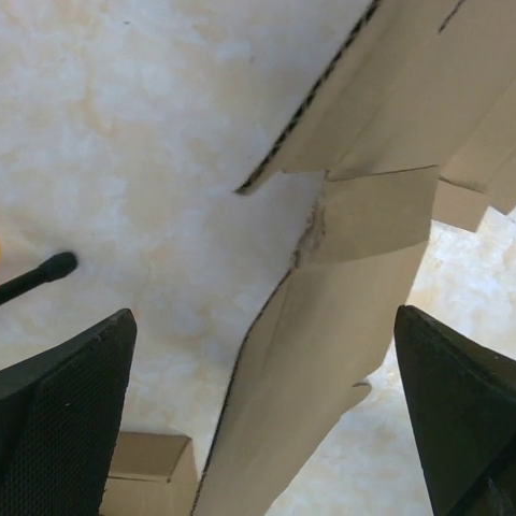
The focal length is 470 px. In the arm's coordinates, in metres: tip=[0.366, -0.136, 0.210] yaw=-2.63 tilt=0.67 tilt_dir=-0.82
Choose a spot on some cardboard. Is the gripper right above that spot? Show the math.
Cardboard: pixel (151, 486)
Where the gripper would land: (318, 228)
Gap right in the picture ≈ -0.120 m
Gap up in the picture ≈ -0.197 m
Picture right, in the arm's axes = (cos(yaw), sin(yaw)) = (cos(-2.63), sin(-2.63)) = (-0.872, -0.490)
Picture up, in the arm's axes = (-sin(yaw), cos(yaw)) = (0.490, -0.872)
Move = gap right * picture right + gap up * picture up = -0.120 * (-0.872, -0.490) + (-0.197) * (0.490, -0.872) = (0.008, 0.231) m
Goal = tip + move = (0.366, -0.136) + (0.008, 0.231) = (0.374, 0.095) m
Length of the move = sqrt(0.008^2 + 0.231^2) = 0.231 m
Lined up (within 0.02 m)? 0.231 >= 0.02, so no
